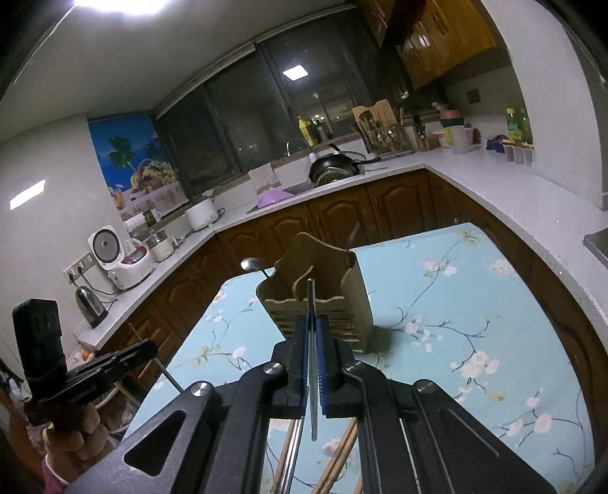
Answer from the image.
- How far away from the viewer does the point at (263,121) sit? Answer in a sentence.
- It's about 169 centimeters away.
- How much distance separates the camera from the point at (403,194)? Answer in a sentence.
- The point at (403,194) sits about 110 centimeters away.
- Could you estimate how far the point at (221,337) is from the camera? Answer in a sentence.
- It's about 47 centimeters away.
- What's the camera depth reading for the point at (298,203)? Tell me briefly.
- 126 centimeters.
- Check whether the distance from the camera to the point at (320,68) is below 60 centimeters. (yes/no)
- No.
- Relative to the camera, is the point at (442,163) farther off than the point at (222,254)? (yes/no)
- No.
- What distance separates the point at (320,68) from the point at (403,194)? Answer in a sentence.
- I get 127 centimeters.
